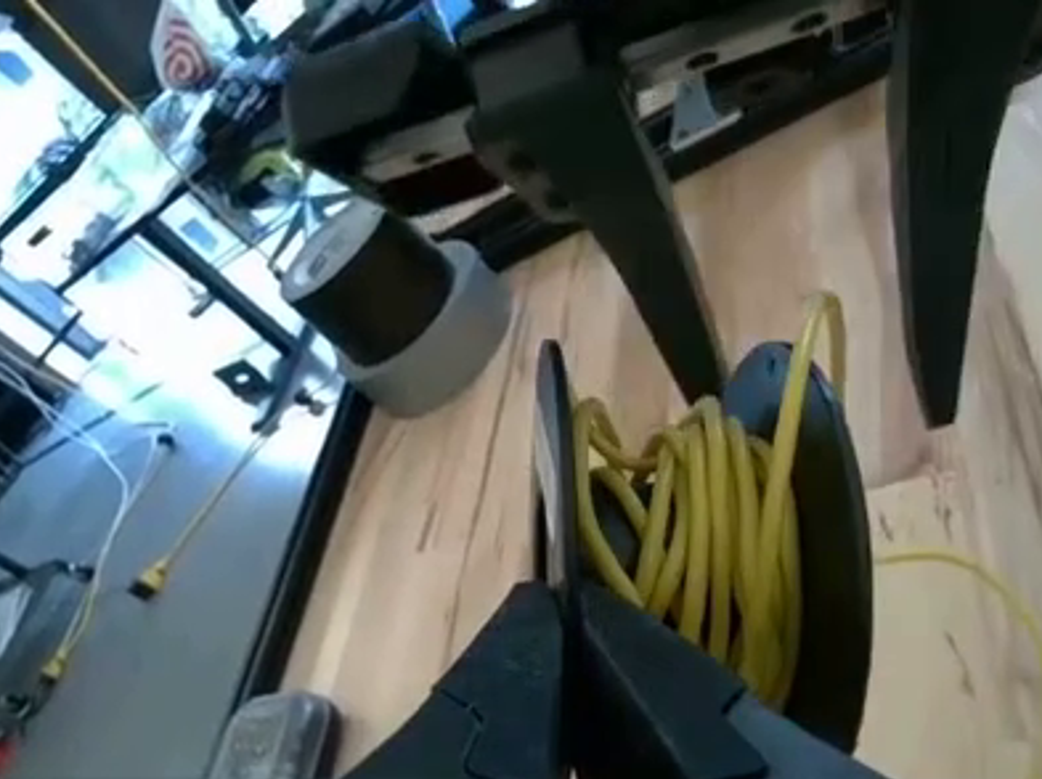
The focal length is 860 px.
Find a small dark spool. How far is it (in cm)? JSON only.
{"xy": [369, 268], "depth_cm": 59.6}
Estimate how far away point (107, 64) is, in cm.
362.0
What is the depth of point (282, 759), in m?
0.48
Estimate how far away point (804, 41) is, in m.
0.17
